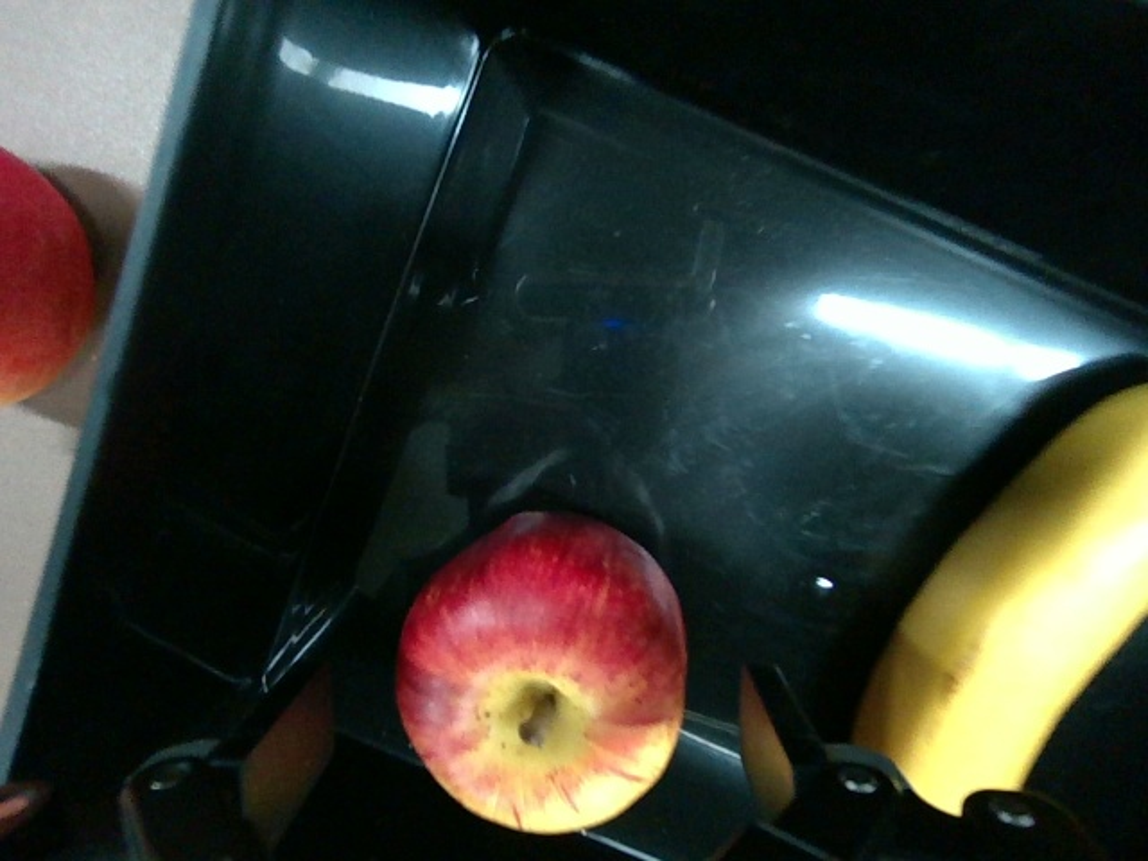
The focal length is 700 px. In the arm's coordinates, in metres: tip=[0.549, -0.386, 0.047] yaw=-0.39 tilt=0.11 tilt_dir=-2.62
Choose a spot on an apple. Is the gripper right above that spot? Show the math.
Apple: at (540, 686)
Spot straight below the gripper: (536, 701)
Offset right in the picture ≈ 0.002 m
Offset up in the picture ≈ 0.011 m
Picture right, in the arm's axes = (cos(yaw), sin(yaw)) = (cos(-0.39), sin(-0.39)) = (0.925, -0.380)
Picture up, in the arm's axes = (-sin(yaw), cos(yaw)) = (0.380, 0.925)
Move = offset right * picture right + offset up * picture up = 0.002 * (0.925, -0.380) + 0.011 * (0.380, 0.925) = (0.006, 0.009) m
Goal = tip + move = (0.549, -0.386) + (0.006, 0.009) = (0.555, -0.377) m
Distance to move = sqrt(0.006^2 + 0.009^2) = 0.011 m
Lined up (within 0.02 m)? 0.011 < 0.02, so yes
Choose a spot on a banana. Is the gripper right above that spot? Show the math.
Banana: at (1034, 600)
Spot straight below the gripper: (536, 701)
Offset right in the picture ≈ 0.121 m
Offset up in the picture ≈ 0.019 m
Picture right, in the arm's axes = (cos(yaw), sin(yaw)) = (cos(-0.39), sin(-0.39)) = (0.925, -0.380)
Picture up, in the arm's axes = (-sin(yaw), cos(yaw)) = (0.380, 0.925)
Move = offset right * picture right + offset up * picture up = 0.121 * (0.925, -0.380) + 0.019 * (0.380, 0.925) = (0.119, -0.028) m
Goal = tip + move = (0.549, -0.386) + (0.119, -0.028) = (0.668, -0.414) m
Distance to move = sqrt(0.119^2 + (-0.028)^2) = 0.122 m
Lined up (within 0.02 m)? 0.122 >= 0.02, so no
